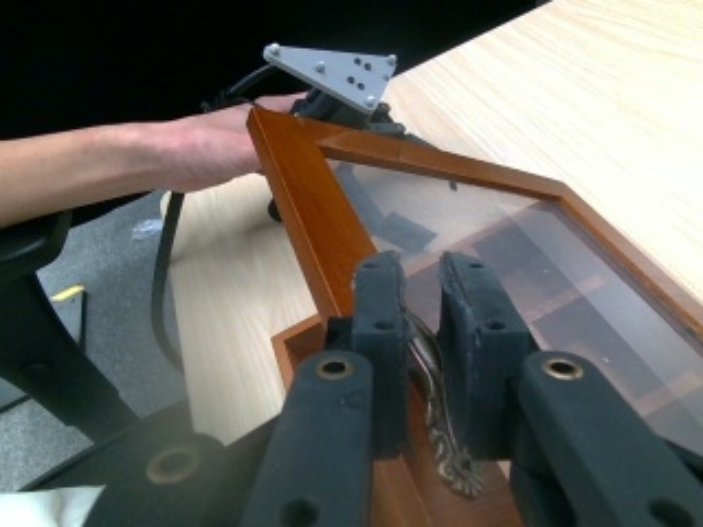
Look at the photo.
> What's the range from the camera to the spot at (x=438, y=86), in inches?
I'd estimate 19.4 in.
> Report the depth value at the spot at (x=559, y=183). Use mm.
Estimated at 326 mm.
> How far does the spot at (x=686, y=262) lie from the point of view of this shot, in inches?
Roughly 11.5 in.
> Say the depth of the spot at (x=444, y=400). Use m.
Approximately 0.096 m.
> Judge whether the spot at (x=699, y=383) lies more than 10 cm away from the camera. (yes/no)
Yes
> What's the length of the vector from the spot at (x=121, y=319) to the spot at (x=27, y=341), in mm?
That's roughly 1091 mm.
